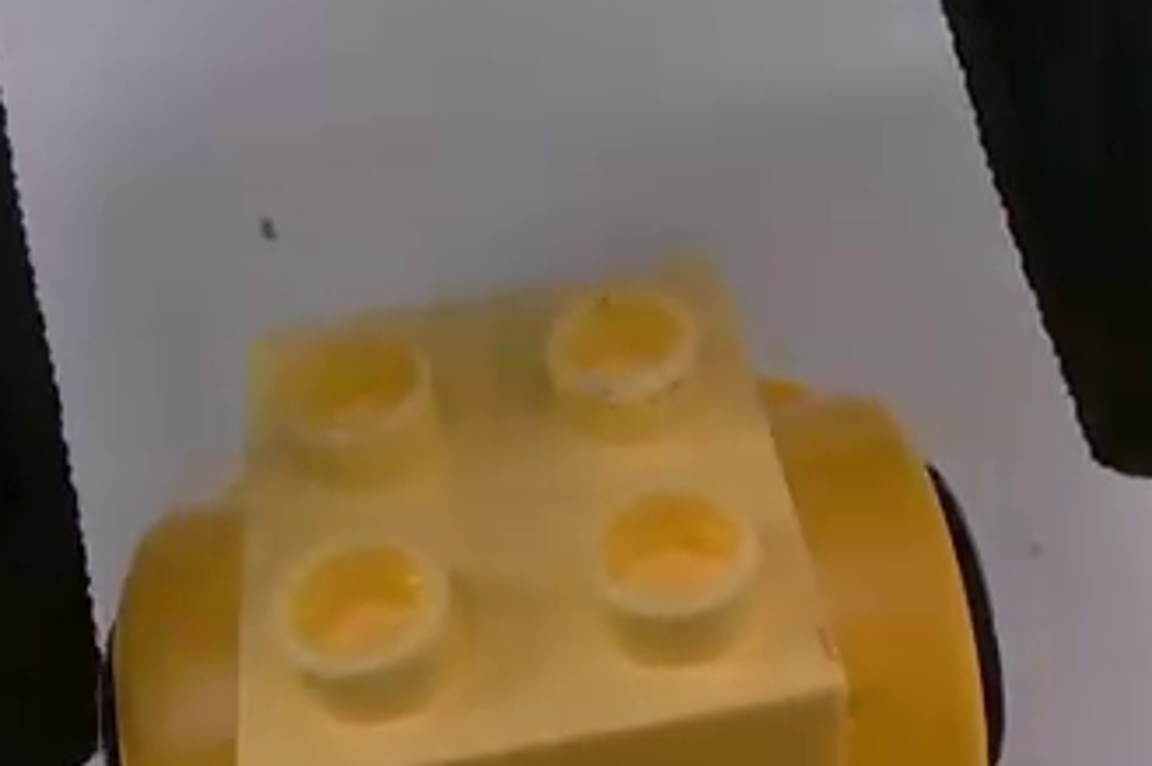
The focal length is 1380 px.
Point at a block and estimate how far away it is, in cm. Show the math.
Location: (537, 652)
Edge pixels: (240, 653), (810, 558)
Span in pixels = √((810 - 240)² + (653 - 558)²) = 578 px
Physical span ≈ 3.2 cm
Depth = focal length × physical span / span in pixels = 1380 × 3.2 / 578 = 7.6 cm
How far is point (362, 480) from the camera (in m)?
0.083
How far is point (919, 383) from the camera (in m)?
0.138
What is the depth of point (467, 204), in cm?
15.5
